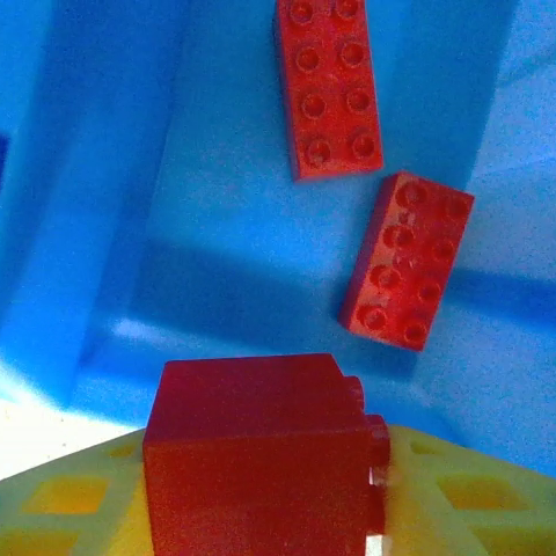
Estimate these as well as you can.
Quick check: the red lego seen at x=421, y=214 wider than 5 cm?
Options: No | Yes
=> No
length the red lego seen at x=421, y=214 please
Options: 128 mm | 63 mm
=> 63 mm
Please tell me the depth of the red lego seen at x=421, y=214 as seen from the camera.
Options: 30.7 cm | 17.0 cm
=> 17.0 cm
